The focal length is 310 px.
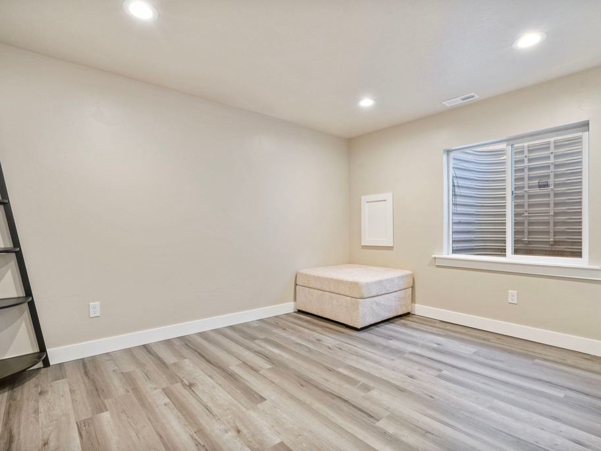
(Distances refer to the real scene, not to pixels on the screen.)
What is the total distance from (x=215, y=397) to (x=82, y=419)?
27.6 inches

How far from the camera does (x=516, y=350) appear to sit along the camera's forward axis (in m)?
2.66

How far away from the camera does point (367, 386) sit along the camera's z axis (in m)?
2.06

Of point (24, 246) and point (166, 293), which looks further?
point (166, 293)

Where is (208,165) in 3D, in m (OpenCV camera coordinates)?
(-0.93, -0.60, 3.15)

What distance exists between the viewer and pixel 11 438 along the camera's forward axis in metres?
1.52

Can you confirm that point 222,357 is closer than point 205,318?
Yes

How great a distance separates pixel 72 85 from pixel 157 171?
0.87 meters

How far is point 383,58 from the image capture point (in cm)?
237

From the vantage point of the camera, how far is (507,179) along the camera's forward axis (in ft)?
10.4

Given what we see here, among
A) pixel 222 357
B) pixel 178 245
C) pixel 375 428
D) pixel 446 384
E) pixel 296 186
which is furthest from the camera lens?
pixel 296 186

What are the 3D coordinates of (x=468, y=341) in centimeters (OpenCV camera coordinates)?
(152, 105, 286)

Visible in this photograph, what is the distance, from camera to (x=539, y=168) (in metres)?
3.00

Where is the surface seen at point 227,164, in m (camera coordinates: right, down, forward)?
(-0.77, -0.64, 3.29)

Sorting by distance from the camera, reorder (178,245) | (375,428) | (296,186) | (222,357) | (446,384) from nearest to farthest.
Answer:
(375,428) < (446,384) < (222,357) < (178,245) < (296,186)

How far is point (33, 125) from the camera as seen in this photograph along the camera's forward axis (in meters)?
2.26

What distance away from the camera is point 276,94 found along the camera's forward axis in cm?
303

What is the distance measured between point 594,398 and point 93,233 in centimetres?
362

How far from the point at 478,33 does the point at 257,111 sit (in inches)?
85.7

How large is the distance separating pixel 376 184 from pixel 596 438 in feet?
10.2

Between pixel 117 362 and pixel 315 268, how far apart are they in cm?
232

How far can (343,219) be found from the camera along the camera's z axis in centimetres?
452
